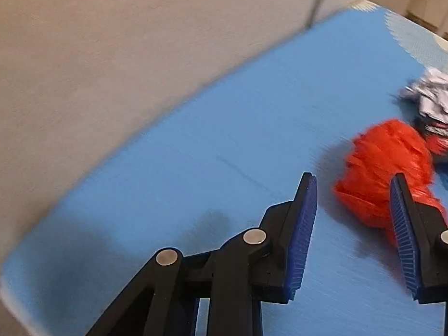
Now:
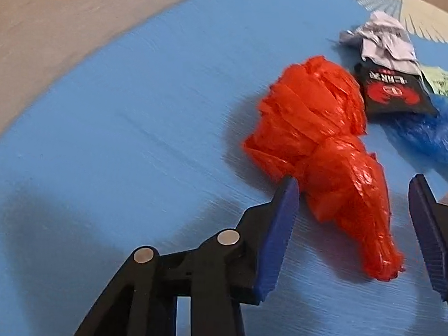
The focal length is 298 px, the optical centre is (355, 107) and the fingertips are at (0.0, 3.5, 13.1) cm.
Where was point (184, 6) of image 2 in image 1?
[263, 60]
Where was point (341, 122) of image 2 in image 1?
[417, 175]
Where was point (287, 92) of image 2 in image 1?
[374, 150]
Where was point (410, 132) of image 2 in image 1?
out of view
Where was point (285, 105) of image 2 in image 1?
[373, 160]
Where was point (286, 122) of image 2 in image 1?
[375, 174]
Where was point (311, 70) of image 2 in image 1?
[392, 132]
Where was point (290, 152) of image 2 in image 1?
[378, 198]
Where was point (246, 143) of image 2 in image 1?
[335, 188]
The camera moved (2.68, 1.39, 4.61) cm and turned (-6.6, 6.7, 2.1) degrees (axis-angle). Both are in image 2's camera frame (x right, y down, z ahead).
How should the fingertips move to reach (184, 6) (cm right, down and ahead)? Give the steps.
Match in image 1: (263, 60)
Lens distortion: too large to triangulate
Depth by eye ≈ 23.3 cm
Right of the camera ≈ -16.0 cm
Down from the camera ≈ -9.5 cm
From the fingertips = (right, down, depth) - fingertips = (-16.0, -9.5, 23.3) - (0.0, 3.5, 13.1) = (-16.0, -13.0, 10.2) cm
Between the fingers? no
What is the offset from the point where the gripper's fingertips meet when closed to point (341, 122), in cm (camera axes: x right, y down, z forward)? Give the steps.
Match in image 1: (417, 175)
Lens distortion: small
Without the rotation = (417, 175) rotated by (6.6, -6.7, -2.1) degrees = (382, 137)
Shift in x = 382 - 341 = 41 px
Pixels from centre = 382 - 355 = 27 px
Depth = (focal length × move right - pixels from centre × move ahead) / shift = (298 × 2.68 - 27 × 4.61) / 41 = (798.64 - 124.47) / 41 = 674.17 / 41 = 16.4 cm
Right of the camera = (x - centre x) × depth / focal length = (341 - 355) × 16.4 / 298 = -0.8 cm
Down from the camera = (y - centre y) × depth / focal length = (122 - 107) × 16.4 / 298 = 0.8 cm
From the fingertips = (right, down, depth) - fingertips = (-0.8, 0.8, 16.4) - (0.0, 3.5, 13.1) = (-0.8, -2.7, 3.3) cm
Between the fingers? no
